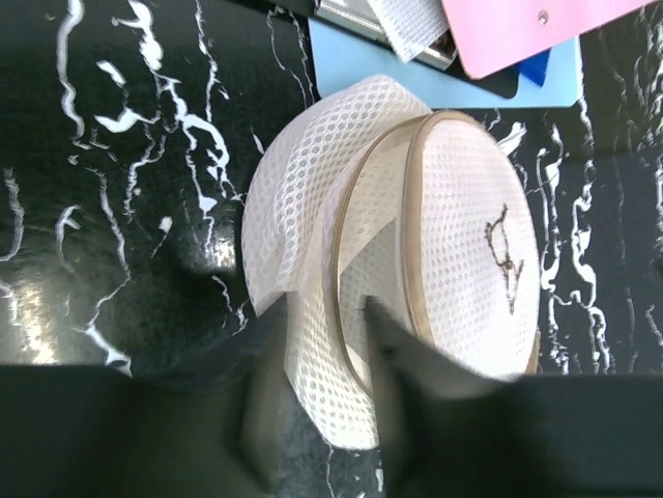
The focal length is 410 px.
Is the dark squiggle at [506, 254] rightward of where the gripper currently is?
A. No
B. Yes
Answer: B
In the approach direction, what's the distance between the fingertips and the dark squiggle at [506, 254]?
A. 0.086 m
B. 0.032 m
C. 0.052 m
Answer: C
